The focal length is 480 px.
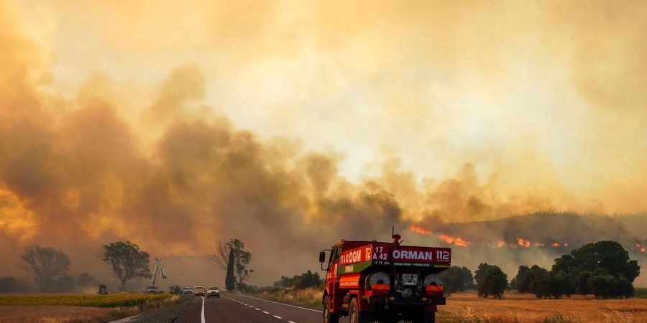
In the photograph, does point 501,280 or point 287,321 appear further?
point 501,280

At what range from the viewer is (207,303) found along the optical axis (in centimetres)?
5300

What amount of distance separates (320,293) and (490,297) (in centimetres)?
3188

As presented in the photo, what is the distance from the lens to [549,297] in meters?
68.6

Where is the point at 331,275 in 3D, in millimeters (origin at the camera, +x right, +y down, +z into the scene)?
(326, 4955, 20922)

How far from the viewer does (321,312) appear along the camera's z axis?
32688 mm

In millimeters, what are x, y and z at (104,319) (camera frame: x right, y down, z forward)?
(-13862, 10038, 30656)

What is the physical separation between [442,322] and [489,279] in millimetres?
54401

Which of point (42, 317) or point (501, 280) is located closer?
point (42, 317)

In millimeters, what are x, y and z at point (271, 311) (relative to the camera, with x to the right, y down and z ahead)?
(-3792, 10904, 35219)

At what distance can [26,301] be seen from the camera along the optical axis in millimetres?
70500

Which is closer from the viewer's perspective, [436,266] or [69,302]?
[436,266]

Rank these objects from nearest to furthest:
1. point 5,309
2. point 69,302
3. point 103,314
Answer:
point 103,314 → point 5,309 → point 69,302

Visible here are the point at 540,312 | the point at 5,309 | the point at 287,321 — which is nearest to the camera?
the point at 287,321

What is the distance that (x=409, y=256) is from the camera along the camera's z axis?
1650cm

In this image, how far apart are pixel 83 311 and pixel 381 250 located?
117ft

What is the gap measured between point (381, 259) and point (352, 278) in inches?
79.8

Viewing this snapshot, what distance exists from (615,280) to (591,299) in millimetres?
8677

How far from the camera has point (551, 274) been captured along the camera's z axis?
71688 millimetres

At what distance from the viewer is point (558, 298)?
66625 millimetres

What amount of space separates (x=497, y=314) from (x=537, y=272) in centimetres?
5730

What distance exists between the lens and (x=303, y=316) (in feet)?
92.0

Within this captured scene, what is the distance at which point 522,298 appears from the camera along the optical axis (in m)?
66.8
